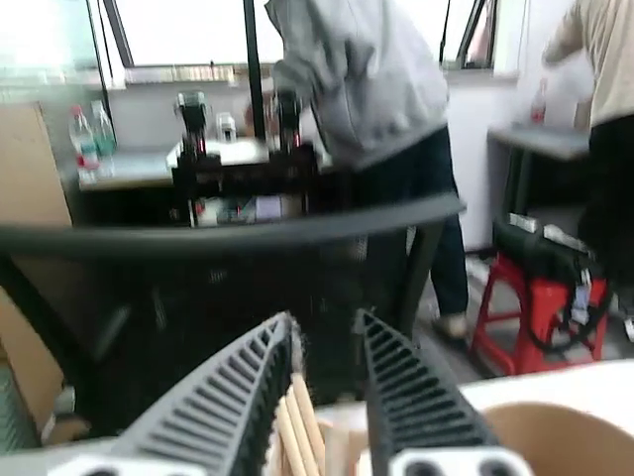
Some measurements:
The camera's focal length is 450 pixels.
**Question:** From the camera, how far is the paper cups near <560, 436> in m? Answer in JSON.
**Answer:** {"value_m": 0.19}

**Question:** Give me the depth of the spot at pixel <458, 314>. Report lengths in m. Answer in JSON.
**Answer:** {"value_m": 1.78}

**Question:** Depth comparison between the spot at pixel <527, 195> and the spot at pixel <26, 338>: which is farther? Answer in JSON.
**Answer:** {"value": "spot at pixel <527, 195>"}

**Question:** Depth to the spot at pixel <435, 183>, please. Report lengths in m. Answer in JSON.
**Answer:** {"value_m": 1.45}

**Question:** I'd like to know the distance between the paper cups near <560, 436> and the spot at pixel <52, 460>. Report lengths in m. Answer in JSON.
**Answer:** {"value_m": 0.40}

